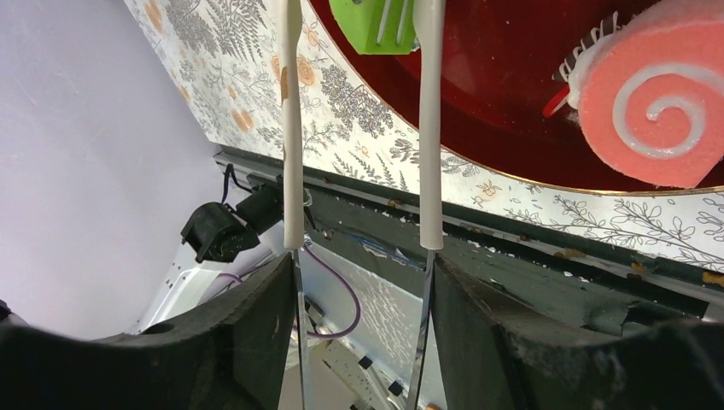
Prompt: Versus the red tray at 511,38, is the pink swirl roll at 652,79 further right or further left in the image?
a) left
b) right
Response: b

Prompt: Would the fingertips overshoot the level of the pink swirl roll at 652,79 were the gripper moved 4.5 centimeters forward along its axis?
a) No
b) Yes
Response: b

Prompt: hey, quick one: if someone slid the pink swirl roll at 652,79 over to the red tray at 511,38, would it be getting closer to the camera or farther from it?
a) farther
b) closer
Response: a

